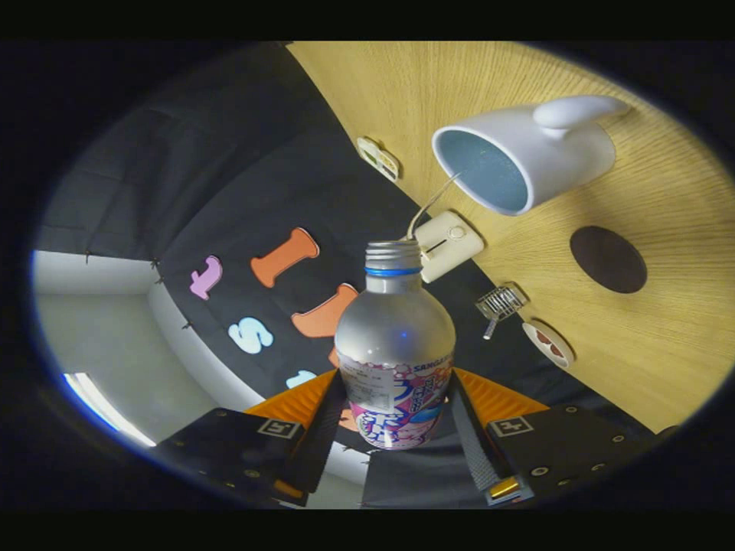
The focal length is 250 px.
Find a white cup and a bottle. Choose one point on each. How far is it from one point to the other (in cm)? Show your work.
White cup: at (530, 150), depth ≈ 7.3 cm
Bottle: at (393, 335), depth ≈ 10.4 cm
Difference across the image ≈ 10.1 cm
Depth difference = 10.4 − 7.3 = 3.1 cm
Distance = √(difference across the image² + depth difference²) = √(10.1² + 3.1²) = 10.6 cm
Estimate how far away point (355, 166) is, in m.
0.74
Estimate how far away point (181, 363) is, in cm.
135.8
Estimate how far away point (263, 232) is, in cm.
79.9
